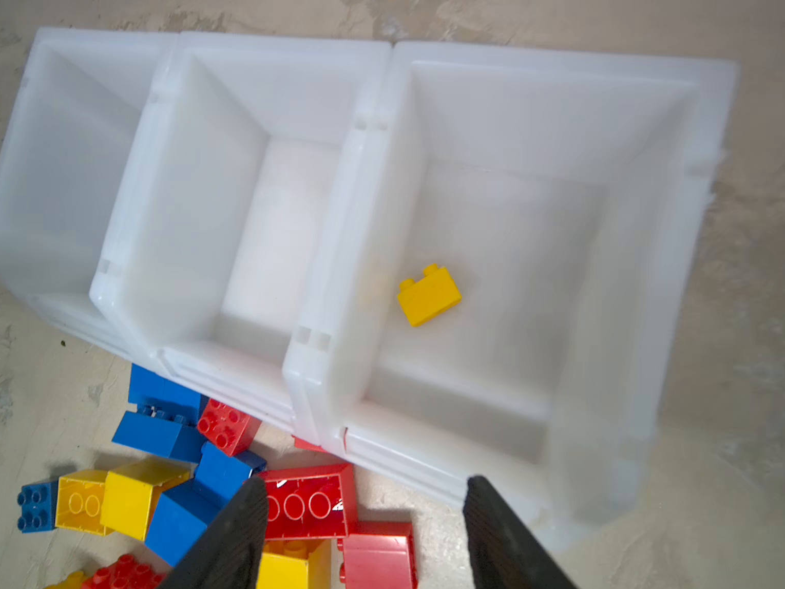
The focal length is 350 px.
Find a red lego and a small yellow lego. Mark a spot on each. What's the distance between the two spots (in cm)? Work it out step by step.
Red lego: at (380, 559), depth: about 19.3 cm
Small yellow lego: at (424, 298), depth: about 19.4 cm
Gap in the image plane: about 13.8 cm
Depth gap = 19.4 - 19.3 = 0.1 cm
Straight-line distance = sqrt(gap in the image plane^2 + depth gap^2) = sqrt(13.8^2 + 0.1^2) = 13.8 cm
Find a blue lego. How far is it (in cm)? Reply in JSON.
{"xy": [38, 495], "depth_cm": 26.1}
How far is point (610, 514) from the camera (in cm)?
11.4
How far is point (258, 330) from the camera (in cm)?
24.1
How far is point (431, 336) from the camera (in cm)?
20.6
